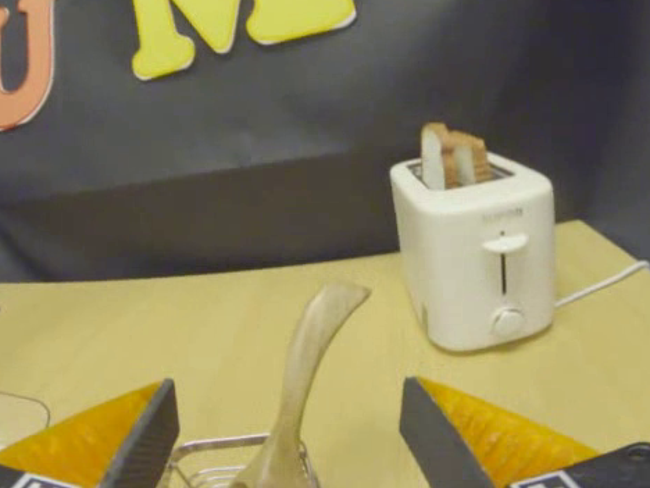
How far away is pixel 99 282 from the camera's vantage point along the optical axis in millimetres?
726

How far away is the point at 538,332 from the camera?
39.2 centimetres

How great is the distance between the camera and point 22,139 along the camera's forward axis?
0.714 m

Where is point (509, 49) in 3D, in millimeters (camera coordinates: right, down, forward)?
(230, -261, 476)

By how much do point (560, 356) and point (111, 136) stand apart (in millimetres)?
700

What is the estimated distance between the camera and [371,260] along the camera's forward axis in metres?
0.639

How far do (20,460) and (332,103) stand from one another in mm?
554

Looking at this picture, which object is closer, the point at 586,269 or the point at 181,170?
the point at 586,269

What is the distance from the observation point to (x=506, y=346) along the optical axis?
38.4 cm

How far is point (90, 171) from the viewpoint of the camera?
69.1 cm

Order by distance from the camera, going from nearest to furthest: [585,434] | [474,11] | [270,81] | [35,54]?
[585,434], [474,11], [270,81], [35,54]

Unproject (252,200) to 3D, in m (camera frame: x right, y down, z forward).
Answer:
(-0.104, -0.071, 0.646)

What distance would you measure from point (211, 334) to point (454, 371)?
0.918 ft

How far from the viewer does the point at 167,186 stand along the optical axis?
2.180 feet

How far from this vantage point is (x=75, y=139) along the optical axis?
680 millimetres

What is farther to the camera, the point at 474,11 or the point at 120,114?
the point at 120,114

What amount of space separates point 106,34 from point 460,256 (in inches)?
25.68
